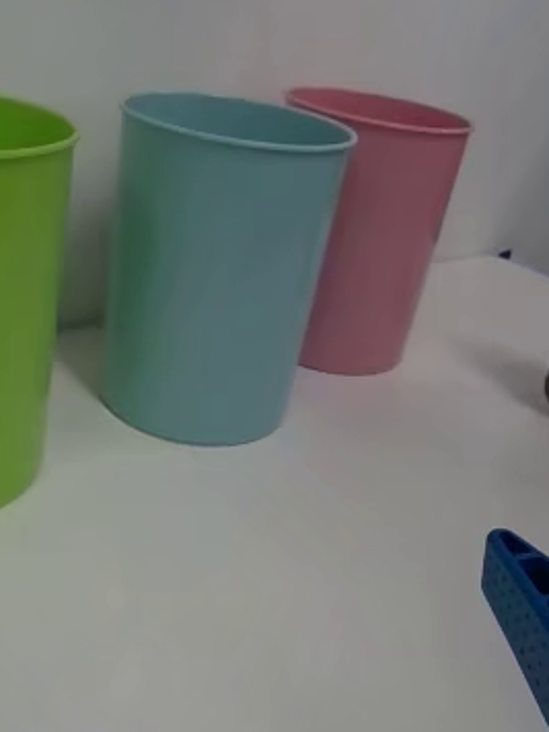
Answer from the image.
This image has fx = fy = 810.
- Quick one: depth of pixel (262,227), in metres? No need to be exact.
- 0.48 metres
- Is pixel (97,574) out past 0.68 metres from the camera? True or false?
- false
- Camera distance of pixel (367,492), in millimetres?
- 538 millimetres
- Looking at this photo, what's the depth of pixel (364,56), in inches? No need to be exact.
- 30 inches
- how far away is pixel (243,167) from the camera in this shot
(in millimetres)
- 459 millimetres
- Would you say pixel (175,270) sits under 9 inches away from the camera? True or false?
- false
